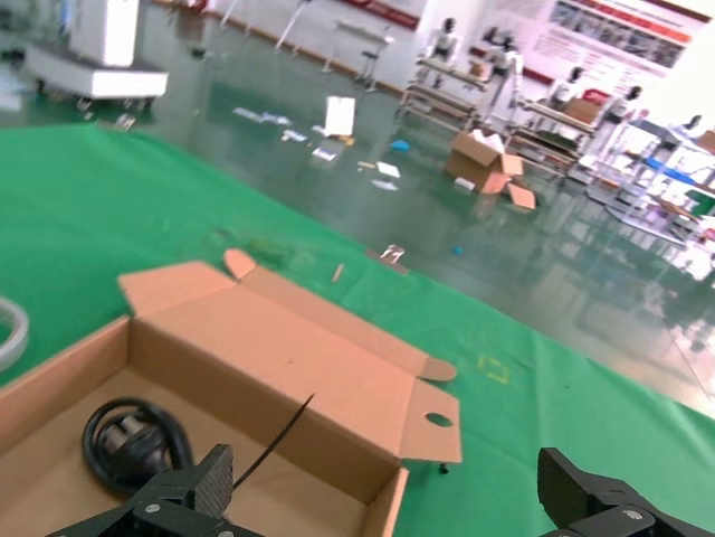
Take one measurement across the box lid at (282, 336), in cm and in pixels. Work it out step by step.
Actual size ~ 32.1 cm
Edge pixels: (157, 269), (459, 431)
Apparent size = sqrt((459 - 157)**2 + (431 - 269)**2) = 343 px
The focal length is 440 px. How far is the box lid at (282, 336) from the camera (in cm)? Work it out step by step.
Depth = focal length * actual size / apparent size = 440 * 32.1 / 343 = 41.2 cm
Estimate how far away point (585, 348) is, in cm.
265.0
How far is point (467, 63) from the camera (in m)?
6.75
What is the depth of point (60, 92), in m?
2.46
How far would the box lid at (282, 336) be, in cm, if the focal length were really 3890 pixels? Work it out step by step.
Depth = focal length * actual size / apparent size = 3890 * 32.1 / 343 = 364.0 cm
